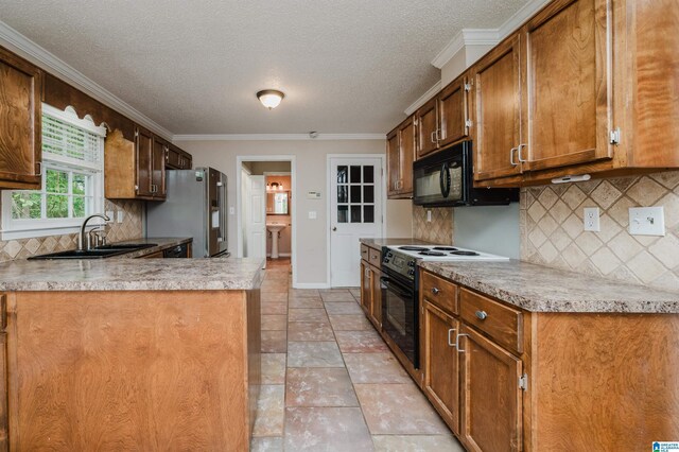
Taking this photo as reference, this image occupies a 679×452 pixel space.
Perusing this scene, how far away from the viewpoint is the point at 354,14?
2094mm

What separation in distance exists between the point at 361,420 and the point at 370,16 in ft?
7.96

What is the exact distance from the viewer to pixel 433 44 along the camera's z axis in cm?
247

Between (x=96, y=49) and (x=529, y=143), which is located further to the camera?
(x=96, y=49)

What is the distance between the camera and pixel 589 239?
158cm

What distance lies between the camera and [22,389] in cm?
144

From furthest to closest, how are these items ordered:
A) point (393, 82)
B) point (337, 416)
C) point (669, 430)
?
1. point (393, 82)
2. point (337, 416)
3. point (669, 430)

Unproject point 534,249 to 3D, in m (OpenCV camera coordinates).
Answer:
(1.11, 0.14, 1.93)

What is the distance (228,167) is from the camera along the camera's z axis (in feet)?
16.7

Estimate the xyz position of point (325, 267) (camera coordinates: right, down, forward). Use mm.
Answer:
(-222, 649, 5227)

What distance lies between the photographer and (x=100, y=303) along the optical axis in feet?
4.71

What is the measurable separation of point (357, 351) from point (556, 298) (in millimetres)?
1970

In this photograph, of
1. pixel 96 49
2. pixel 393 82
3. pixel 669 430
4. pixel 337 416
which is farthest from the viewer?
pixel 393 82

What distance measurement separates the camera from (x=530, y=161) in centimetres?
151

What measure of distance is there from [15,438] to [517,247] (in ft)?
8.80

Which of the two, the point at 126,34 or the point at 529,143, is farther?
the point at 126,34

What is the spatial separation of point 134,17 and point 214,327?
6.55 ft

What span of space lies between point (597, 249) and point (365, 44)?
196 centimetres

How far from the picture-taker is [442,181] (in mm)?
2234

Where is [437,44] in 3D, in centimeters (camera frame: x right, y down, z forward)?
(72, -133, 247)

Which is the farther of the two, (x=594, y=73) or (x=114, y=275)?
(x=114, y=275)

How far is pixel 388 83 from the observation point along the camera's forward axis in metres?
3.19

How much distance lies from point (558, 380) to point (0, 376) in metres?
2.19
